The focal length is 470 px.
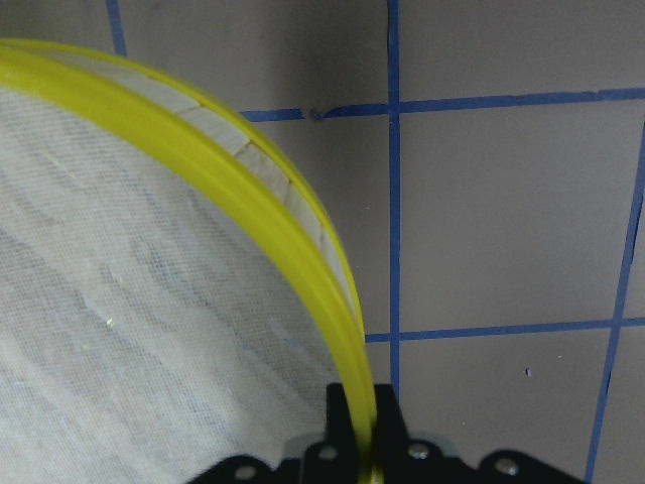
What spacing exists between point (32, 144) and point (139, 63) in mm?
296

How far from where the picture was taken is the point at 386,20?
400mm

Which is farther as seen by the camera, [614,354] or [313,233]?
[614,354]

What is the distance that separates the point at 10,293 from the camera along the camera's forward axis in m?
0.165

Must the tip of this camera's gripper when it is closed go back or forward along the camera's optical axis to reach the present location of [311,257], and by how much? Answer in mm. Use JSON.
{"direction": "back", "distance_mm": 38}

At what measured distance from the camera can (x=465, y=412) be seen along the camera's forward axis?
53.8 centimetres

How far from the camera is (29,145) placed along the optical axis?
5.83 inches

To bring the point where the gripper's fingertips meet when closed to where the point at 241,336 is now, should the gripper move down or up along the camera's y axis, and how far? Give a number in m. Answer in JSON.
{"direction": "up", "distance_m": 0.024}

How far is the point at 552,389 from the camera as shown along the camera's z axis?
52.9cm

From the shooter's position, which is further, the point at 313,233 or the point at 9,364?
the point at 9,364

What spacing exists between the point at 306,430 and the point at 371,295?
0.309 metres

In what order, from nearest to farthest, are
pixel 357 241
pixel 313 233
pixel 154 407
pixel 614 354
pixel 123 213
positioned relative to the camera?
1. pixel 313 233
2. pixel 123 213
3. pixel 154 407
4. pixel 357 241
5. pixel 614 354

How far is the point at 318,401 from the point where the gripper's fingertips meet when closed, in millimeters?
20

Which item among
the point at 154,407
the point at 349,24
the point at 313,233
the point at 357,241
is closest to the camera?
the point at 313,233

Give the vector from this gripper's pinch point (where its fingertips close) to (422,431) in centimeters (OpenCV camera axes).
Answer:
(10.0, 16.6, 38.7)

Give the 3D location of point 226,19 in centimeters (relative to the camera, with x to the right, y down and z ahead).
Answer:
(-8.7, -18.7, 39.7)

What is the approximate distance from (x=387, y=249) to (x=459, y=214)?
0.256ft

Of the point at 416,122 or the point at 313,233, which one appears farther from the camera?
the point at 416,122

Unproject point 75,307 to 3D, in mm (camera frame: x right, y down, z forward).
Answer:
(-92, 25, 169)

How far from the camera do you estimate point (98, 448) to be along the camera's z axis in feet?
0.615

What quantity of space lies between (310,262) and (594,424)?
0.571 m

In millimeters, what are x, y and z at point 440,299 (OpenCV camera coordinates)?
(118, 64, 489)

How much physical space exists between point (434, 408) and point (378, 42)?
39.7 cm

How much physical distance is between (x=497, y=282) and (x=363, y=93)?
23.7 centimetres

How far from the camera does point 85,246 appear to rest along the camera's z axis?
0.161 meters

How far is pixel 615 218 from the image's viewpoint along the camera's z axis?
0.461 metres

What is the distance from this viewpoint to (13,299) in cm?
16.6
